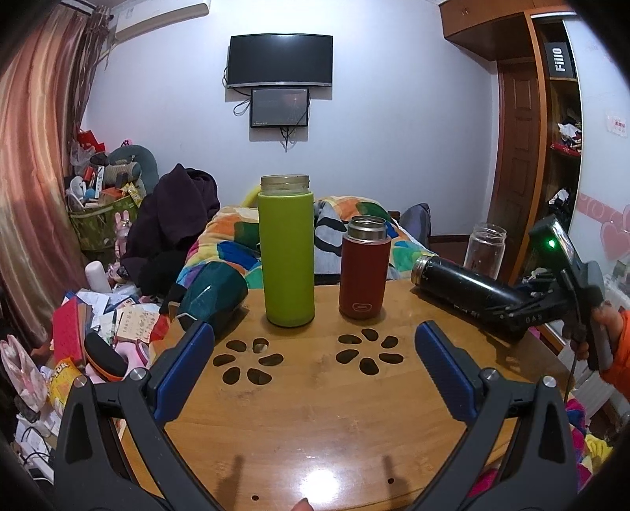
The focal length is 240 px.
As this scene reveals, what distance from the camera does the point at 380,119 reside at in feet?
5.29

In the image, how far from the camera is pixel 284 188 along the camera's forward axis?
0.777ft

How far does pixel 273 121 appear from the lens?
1.46 meters

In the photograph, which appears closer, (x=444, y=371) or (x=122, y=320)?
(x=444, y=371)

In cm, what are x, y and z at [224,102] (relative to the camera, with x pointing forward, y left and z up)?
(139.2, 65.1, 107.9)

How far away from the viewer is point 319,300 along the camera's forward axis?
0.35m

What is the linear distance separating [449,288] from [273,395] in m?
0.28

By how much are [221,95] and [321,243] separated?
151.9 cm

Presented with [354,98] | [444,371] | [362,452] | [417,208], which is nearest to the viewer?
[444,371]

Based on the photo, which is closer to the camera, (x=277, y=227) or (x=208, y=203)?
(x=277, y=227)

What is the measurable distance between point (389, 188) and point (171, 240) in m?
1.65

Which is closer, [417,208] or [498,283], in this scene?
[498,283]

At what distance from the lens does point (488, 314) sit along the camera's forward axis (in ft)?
0.88

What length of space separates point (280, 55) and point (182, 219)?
4.435 feet

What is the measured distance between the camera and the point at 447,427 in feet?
0.48

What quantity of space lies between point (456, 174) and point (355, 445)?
234.6 centimetres

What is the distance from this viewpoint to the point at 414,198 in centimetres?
193.7

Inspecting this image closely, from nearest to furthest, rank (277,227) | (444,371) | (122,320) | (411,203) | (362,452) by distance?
(444,371), (362,452), (277,227), (122,320), (411,203)

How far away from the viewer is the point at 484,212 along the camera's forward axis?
6.867ft

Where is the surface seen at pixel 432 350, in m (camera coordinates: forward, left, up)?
(0.090, -0.050, -0.042)

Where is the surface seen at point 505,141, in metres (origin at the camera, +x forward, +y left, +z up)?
(1.610, -1.849, 1.095)

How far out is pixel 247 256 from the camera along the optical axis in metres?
0.73

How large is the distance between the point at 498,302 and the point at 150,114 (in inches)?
84.75
